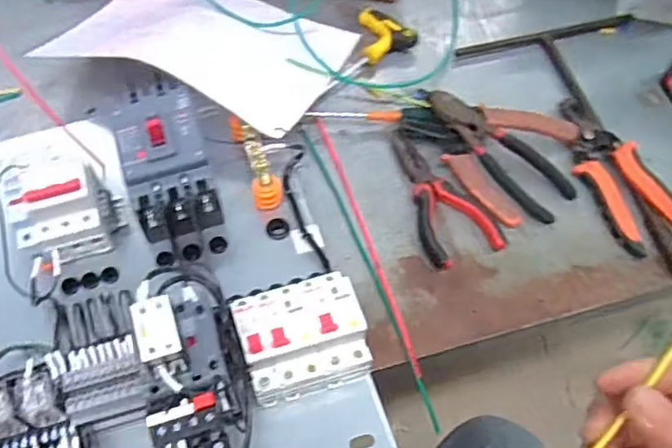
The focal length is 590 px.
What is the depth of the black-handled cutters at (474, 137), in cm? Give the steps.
Edge pixels: (424, 95), (554, 219)
Actual size ≈ 16.6 cm
Size in the image = √((554 − 424)² + (219 − 95)²) = 180 px
Distance from the camera = focal length × actual size ÷ size in the image = 590 × 16.6 ÷ 180 = 54.4 cm
